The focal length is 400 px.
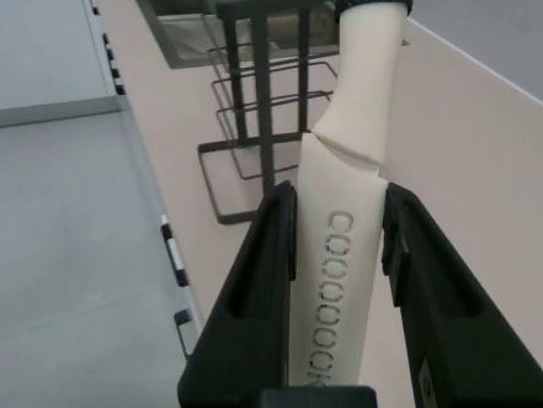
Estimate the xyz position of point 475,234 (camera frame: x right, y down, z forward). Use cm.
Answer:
(19.3, 2.9, 36.5)

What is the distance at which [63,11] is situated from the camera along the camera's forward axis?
1353mm

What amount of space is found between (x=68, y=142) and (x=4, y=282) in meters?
0.583

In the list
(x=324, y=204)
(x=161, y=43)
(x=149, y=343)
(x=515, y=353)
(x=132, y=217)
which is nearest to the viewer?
(x=515, y=353)

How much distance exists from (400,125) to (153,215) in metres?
1.010

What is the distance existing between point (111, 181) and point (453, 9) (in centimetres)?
115.2

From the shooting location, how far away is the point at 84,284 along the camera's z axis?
45.78 inches

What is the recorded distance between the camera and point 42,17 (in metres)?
1.349

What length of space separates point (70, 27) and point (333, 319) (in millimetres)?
1555

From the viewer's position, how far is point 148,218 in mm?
1312

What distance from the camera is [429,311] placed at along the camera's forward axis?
75 millimetres

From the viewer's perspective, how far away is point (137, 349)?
3.350 feet

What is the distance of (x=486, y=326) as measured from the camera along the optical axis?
0.233ft

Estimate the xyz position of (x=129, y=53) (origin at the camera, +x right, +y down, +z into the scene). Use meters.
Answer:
(-0.196, -0.211, 0.590)

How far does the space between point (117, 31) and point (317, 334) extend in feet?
2.123

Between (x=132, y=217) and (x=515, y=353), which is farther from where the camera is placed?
(x=132, y=217)

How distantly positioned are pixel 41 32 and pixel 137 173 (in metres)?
0.527

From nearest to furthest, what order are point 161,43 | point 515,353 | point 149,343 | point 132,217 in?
point 515,353 → point 161,43 → point 149,343 → point 132,217

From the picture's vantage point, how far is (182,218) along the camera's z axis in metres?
0.379

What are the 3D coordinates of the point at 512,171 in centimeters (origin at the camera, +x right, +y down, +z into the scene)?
(27.1, -3.6, 42.9)

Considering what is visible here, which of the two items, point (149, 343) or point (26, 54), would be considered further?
point (26, 54)

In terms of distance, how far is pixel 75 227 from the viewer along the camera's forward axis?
51.18 inches

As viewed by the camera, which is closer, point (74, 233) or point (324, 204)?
point (324, 204)
